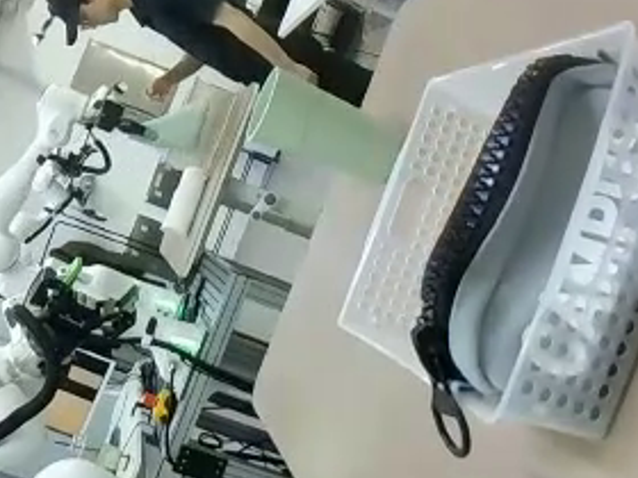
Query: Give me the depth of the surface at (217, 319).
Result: Roughly 2654 millimetres
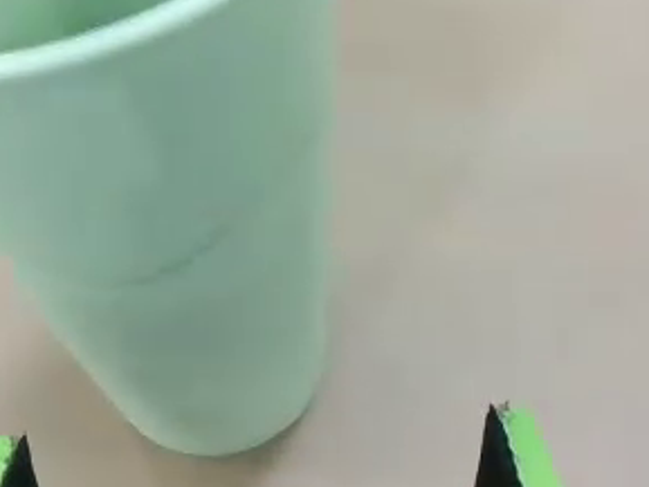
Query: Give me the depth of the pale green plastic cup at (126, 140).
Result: Roughly 104 millimetres
